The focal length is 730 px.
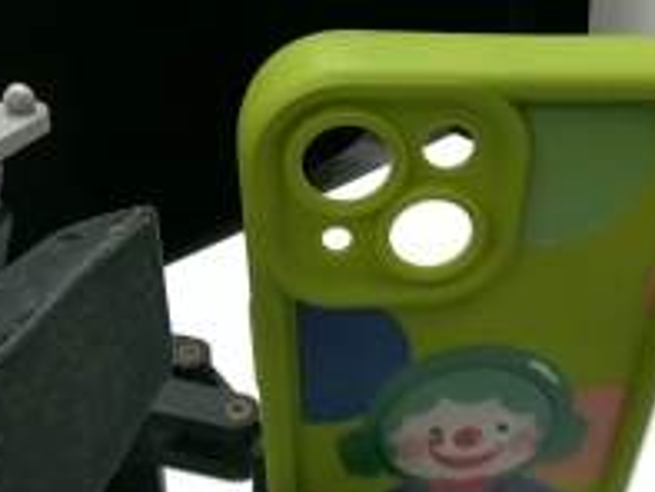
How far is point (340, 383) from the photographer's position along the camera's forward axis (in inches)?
5.02

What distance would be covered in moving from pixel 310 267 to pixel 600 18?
6.003 ft

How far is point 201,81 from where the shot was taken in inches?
53.99

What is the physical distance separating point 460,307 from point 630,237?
0.03m

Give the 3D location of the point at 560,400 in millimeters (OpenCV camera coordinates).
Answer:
(42, 28, 129)

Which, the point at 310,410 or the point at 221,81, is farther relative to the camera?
the point at 221,81

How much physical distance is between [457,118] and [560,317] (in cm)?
4.2

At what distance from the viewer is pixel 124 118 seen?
4.336 ft

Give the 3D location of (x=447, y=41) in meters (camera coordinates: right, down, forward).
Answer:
(0.017, -0.028, 0.097)

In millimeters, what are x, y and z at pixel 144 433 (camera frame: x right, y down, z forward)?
(-41, 43, 181)

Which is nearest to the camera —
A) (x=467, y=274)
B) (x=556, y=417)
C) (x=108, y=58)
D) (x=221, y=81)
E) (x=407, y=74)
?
(x=407, y=74)

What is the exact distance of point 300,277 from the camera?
0.11m

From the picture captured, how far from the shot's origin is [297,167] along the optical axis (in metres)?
0.10

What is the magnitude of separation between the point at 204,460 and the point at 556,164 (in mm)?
115

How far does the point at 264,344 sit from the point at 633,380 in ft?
0.22

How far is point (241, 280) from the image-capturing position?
543 mm

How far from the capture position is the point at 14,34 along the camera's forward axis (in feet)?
3.82

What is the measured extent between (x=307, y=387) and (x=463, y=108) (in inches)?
2.30

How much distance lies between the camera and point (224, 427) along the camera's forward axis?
0.565 feet

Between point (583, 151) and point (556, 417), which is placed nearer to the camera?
point (583, 151)

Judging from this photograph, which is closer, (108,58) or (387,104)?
(387,104)

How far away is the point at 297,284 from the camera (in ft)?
0.37

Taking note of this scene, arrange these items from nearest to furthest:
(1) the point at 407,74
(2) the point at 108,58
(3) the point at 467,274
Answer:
1. (1) the point at 407,74
2. (3) the point at 467,274
3. (2) the point at 108,58
